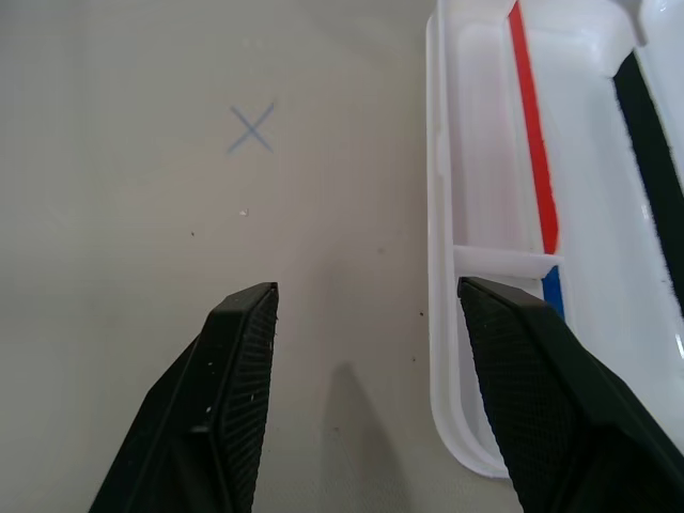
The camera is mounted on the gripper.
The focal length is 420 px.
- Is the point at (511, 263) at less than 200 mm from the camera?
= Yep
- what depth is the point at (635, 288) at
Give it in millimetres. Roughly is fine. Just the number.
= 147
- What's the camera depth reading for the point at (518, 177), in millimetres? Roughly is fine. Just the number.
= 162
